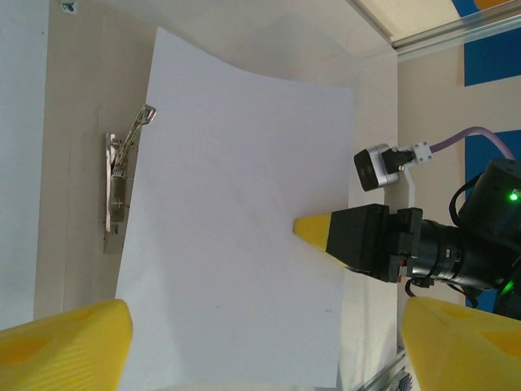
Suppose two grippers wait at opposite side edges of the image. Which one, right or left, has the longer reach to the metal spring clip @ (x=118, y=183)?
right
If this photo were flipped left-to-right, on which side would the tan cardboard folder @ (x=77, y=98) appear, left or right?
right
If this photo were flipped upside down, would the metal spring clip @ (x=118, y=183) appear above the tan cardboard folder @ (x=77, y=98)?
yes
